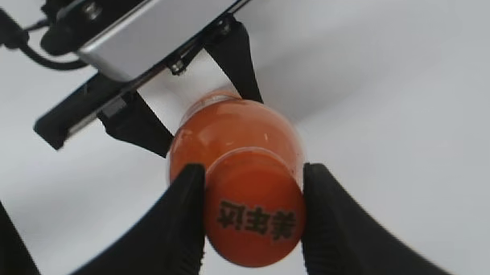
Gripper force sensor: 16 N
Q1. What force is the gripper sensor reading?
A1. 16 N

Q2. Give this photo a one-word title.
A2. Teamwork

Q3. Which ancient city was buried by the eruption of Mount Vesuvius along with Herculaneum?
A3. Pompeii

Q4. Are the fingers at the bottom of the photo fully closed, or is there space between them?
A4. Open, with space between them

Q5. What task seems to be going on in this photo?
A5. Two grippers seem to be working together on an orange item, perhaps to open it or hand it over.

